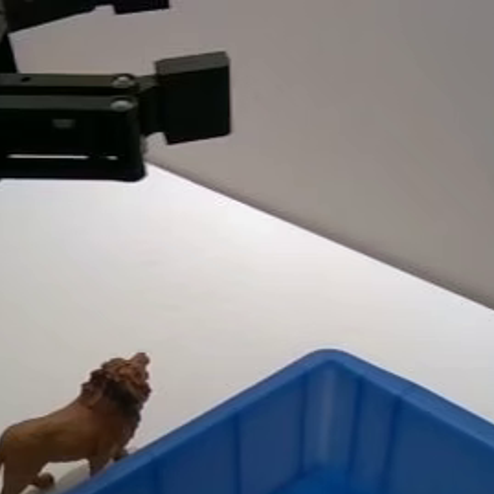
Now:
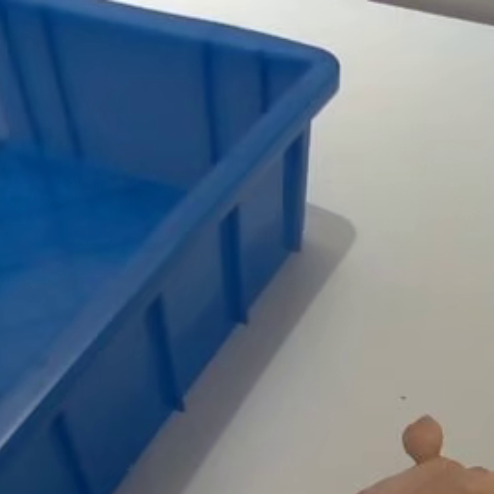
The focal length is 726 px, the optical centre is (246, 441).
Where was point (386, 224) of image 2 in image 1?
out of view
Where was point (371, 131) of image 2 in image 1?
out of view
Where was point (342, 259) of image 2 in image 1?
out of view
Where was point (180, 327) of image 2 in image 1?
out of view
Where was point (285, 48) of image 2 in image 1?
out of view
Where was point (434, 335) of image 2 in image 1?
out of view
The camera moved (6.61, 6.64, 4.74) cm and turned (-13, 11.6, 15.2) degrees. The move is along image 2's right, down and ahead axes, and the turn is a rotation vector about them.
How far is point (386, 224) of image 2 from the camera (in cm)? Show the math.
Match in image 1: out of view, so can't triangulate
Estimated depth ≈ 31.0 cm
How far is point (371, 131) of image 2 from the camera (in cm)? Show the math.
Match in image 1: out of view, so can't triangulate
Estimated depth ≈ 35.4 cm
